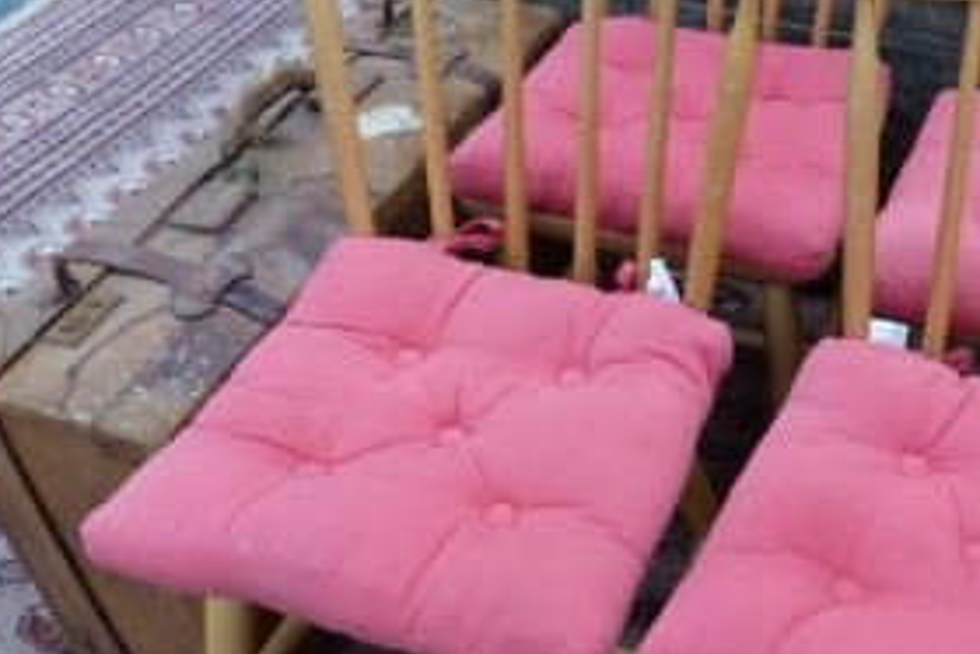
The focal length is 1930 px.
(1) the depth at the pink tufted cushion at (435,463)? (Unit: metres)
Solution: 1.42 metres
